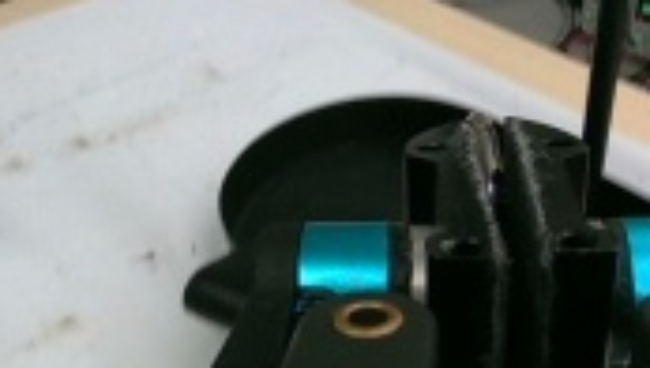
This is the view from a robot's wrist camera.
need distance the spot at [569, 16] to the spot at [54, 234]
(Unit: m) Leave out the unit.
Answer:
1.737
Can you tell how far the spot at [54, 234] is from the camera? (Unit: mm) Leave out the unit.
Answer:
436
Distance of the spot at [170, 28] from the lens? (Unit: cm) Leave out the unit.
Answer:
61.4
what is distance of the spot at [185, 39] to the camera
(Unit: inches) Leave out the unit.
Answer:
23.5
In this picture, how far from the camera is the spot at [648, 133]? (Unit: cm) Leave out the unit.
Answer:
47.8
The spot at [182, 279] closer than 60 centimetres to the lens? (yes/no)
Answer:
yes
